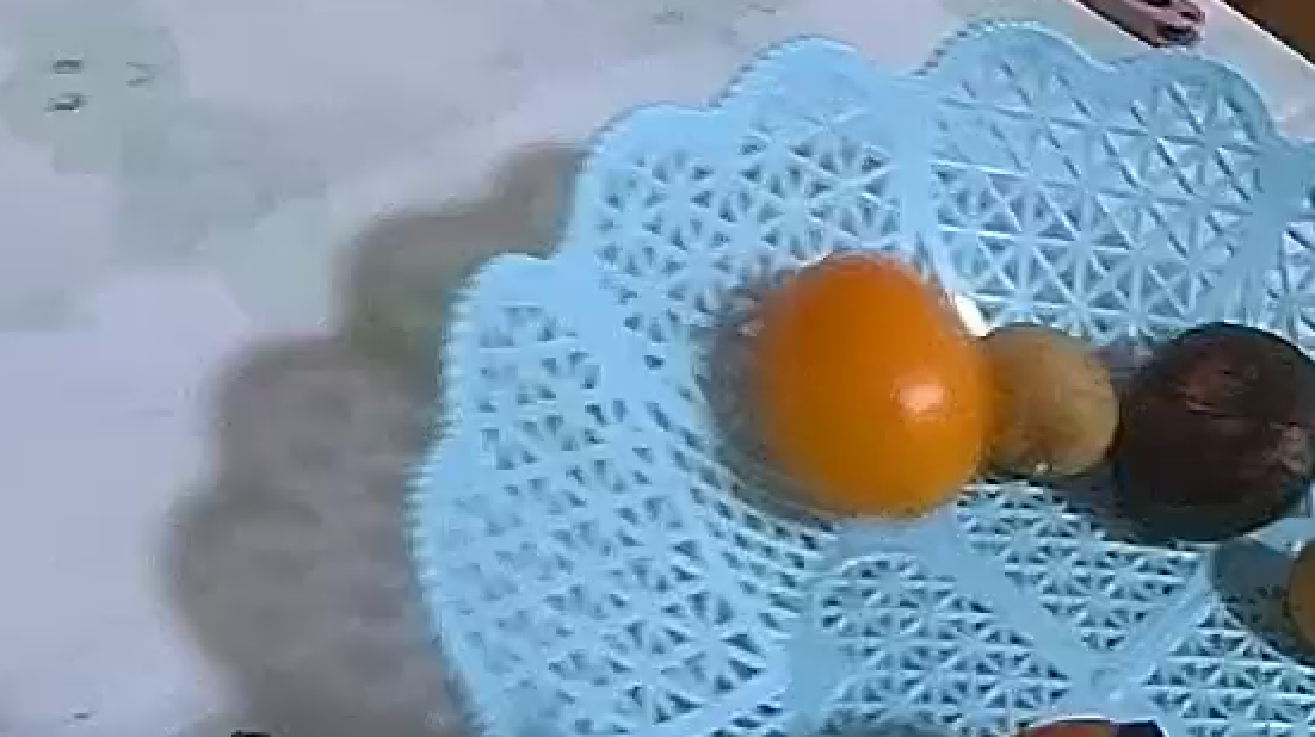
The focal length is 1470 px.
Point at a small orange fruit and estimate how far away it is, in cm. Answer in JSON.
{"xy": [860, 366], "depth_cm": 23.7}
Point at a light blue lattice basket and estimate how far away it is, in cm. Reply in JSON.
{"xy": [729, 711], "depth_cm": 21.6}
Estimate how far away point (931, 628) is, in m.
0.235
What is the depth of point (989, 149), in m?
0.267
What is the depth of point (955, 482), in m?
0.243
